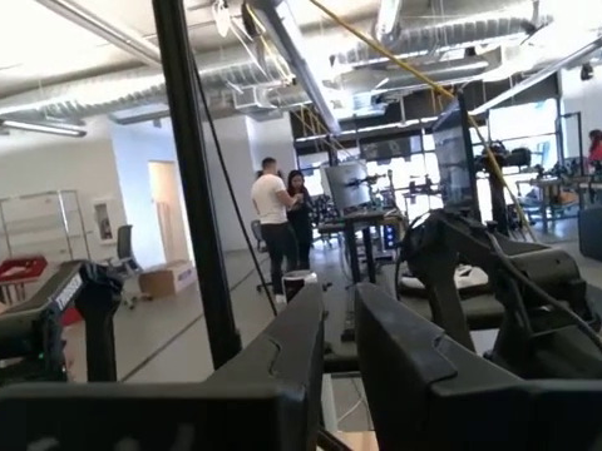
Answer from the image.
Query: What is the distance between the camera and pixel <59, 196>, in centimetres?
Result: 521.2 centimetres.
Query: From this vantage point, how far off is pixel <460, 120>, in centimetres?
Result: 93.9 centimetres.
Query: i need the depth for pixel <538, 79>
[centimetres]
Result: 494.8 centimetres.
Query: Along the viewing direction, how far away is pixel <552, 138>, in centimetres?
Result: 514.9 centimetres.
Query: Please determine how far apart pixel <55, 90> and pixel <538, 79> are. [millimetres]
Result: 5694 millimetres.
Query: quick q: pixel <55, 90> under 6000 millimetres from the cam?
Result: Yes.
